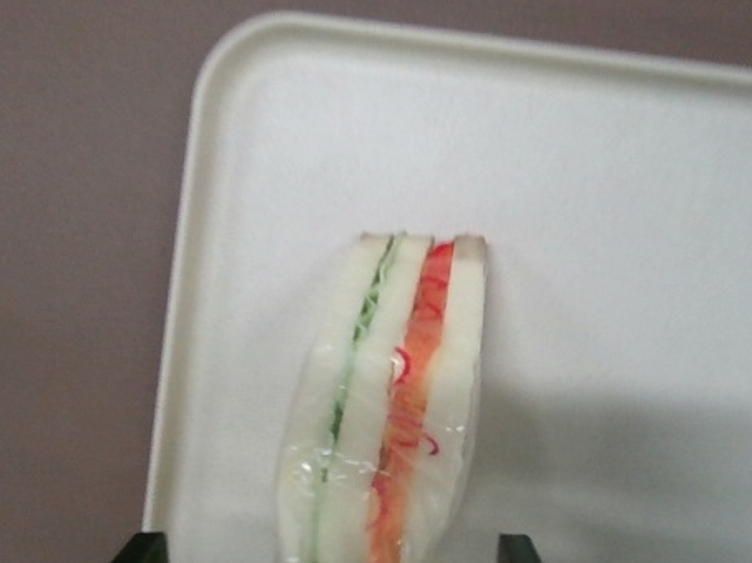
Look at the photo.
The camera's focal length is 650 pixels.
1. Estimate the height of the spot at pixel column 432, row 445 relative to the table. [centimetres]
6.8
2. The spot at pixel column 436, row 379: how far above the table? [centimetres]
5.9
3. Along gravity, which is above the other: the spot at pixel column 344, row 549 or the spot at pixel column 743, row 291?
spot at pixel column 344, row 549
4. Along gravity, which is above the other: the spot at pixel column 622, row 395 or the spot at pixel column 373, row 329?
spot at pixel column 373, row 329
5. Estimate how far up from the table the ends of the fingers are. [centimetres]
8.3
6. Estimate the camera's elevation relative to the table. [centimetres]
23.7
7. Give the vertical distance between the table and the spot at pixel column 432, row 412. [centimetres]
6.4
